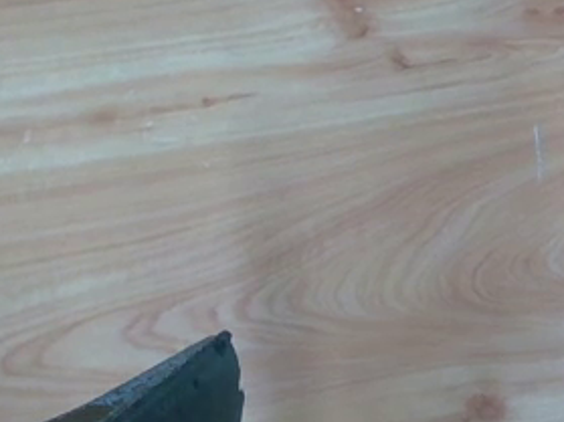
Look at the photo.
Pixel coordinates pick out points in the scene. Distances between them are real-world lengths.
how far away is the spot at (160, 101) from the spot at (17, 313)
93 millimetres

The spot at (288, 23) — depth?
358 millimetres

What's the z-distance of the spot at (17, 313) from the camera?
342 millimetres

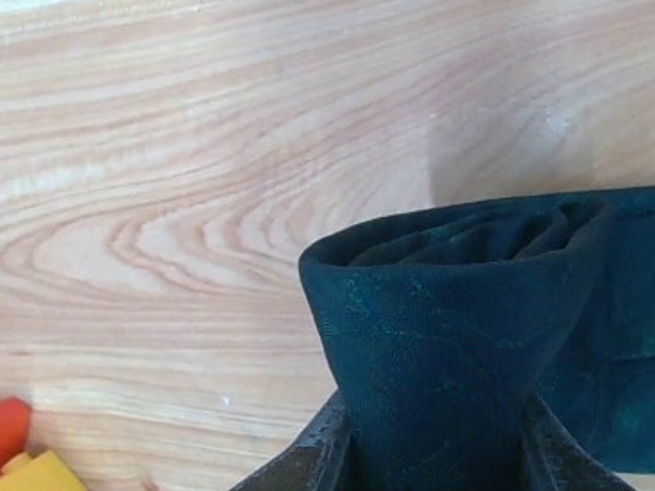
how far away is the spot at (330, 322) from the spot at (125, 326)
143 millimetres

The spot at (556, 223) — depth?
141 millimetres

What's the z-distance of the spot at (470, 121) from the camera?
183 millimetres

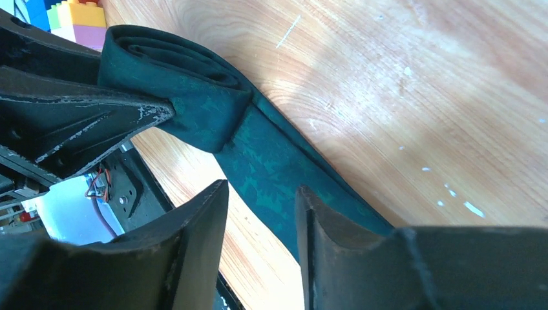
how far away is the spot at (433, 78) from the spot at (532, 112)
38 millimetres

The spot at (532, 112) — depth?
106 millimetres

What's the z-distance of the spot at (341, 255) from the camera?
59 millimetres

